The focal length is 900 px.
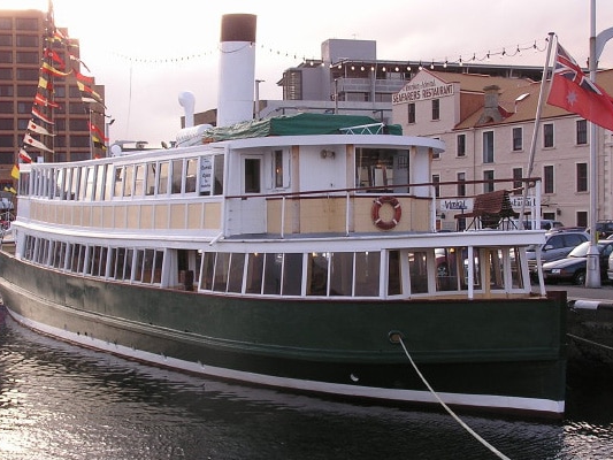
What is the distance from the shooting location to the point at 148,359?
2071cm

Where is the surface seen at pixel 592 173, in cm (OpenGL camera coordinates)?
(869, 173, -2718)

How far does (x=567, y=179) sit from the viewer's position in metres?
52.6

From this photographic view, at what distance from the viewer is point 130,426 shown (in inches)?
638

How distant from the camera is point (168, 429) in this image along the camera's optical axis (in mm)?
15836

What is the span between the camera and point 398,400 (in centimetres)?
1605

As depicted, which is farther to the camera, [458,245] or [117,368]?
[117,368]

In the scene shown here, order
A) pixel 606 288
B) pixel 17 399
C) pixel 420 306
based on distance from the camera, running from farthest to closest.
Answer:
1. pixel 606 288
2. pixel 17 399
3. pixel 420 306

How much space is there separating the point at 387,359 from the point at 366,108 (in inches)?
1953

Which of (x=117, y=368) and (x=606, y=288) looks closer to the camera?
(x=117, y=368)

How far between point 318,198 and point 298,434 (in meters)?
4.73

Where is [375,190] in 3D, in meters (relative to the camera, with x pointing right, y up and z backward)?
(1.37, 0.79, -17.82)

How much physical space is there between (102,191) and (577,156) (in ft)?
117

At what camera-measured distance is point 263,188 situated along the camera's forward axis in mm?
18615

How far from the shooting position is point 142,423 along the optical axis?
16285mm

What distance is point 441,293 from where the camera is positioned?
16.4 m

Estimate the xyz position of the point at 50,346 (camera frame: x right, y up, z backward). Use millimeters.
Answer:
(-7086, -3226, -24858)

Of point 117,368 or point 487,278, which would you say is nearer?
point 487,278

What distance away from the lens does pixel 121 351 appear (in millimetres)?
21936

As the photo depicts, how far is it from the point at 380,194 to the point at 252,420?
4.96m

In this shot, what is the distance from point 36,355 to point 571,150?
1467 inches

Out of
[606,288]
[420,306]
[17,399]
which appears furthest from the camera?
[606,288]

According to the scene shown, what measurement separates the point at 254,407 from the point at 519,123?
40917 mm
